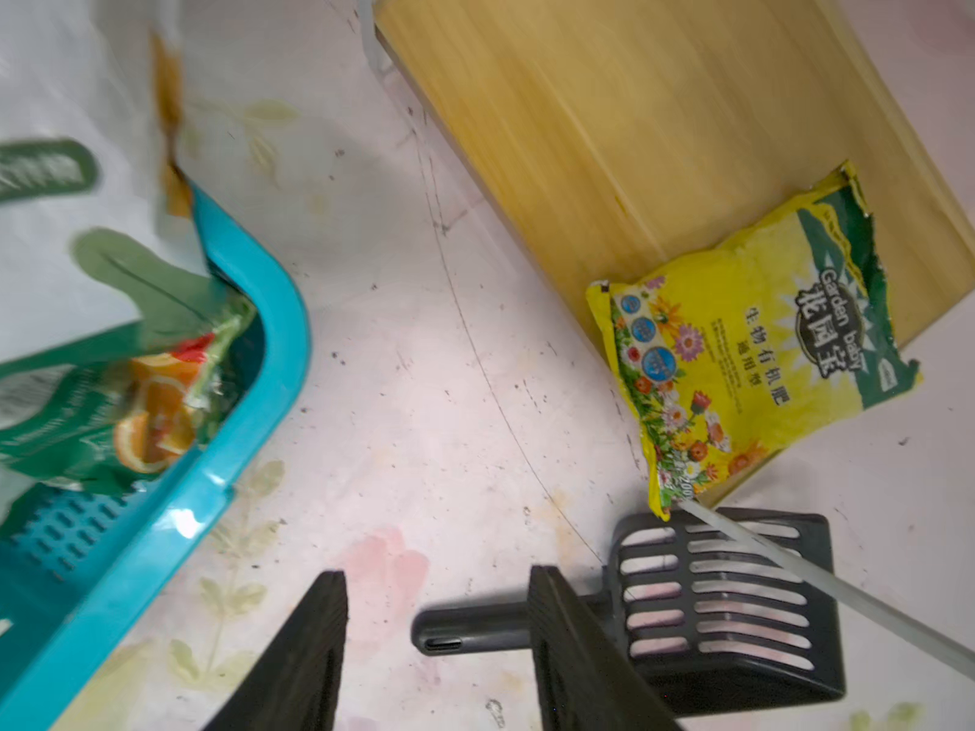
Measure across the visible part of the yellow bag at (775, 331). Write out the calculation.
True size ≈ 13.6 cm
Edges: (628, 402), (885, 278)
Apparent size = √((885 − 628)² + (402 − 278)²) = 285 px
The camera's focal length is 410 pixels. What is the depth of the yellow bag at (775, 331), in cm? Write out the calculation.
Depth = focal length × true size / apparent size = 410 × 13.6 / 285 = 19.6 cm
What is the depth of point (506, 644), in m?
0.232
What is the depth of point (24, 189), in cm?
9.3
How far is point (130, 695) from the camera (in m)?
0.235
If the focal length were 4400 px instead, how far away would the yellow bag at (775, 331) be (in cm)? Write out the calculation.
Depth = focal length × true size / apparent size = 4400 × 13.6 / 285 = 210.0 cm
